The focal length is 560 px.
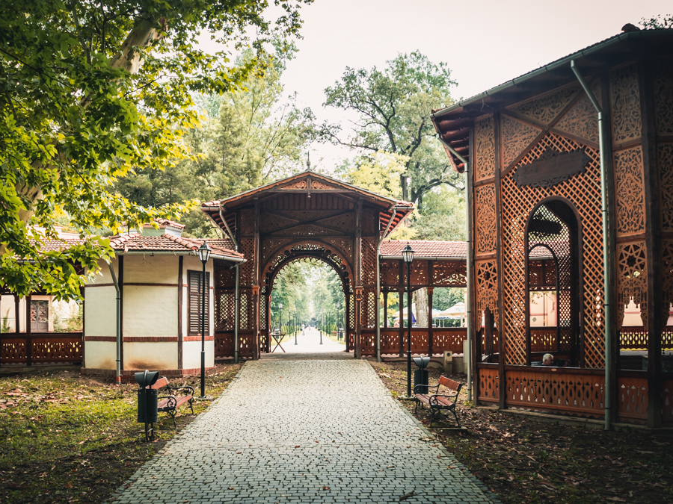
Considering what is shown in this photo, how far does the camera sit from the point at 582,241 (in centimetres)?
923

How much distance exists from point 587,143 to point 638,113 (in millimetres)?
855

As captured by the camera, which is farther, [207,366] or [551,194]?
[207,366]

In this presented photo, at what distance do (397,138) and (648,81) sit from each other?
25.7 meters

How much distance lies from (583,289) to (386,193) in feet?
71.2

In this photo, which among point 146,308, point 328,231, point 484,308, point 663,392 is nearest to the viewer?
point 663,392

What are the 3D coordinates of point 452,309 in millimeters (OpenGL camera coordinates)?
(7067, -3538, -34578)

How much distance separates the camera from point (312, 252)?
21.6 m

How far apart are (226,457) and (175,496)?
5.10 ft

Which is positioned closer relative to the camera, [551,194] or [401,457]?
[401,457]

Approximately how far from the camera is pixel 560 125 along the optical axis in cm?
960

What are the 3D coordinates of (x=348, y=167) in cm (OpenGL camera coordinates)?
(75, 572, -3768)

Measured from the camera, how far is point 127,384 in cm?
1424

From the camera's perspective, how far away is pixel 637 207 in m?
8.52

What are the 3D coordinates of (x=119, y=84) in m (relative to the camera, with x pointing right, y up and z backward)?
(-3.21, 2.49, -8.07)

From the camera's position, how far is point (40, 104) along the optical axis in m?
8.65

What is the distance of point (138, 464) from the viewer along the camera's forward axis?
6659mm

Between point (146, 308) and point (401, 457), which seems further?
point (146, 308)

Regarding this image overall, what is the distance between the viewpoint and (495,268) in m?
10.4

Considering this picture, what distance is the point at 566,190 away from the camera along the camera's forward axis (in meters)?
9.49

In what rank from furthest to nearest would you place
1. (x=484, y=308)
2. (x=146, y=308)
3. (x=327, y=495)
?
(x=146, y=308) > (x=484, y=308) > (x=327, y=495)

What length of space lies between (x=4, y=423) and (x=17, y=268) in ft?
9.73

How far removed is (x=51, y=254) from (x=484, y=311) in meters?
7.72
